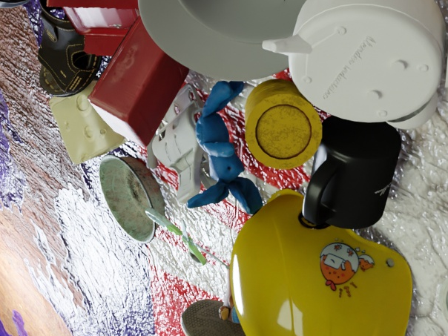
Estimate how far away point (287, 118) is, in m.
0.650
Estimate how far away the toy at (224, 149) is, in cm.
82.2
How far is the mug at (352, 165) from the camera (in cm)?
65.5
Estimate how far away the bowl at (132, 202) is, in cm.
110.3
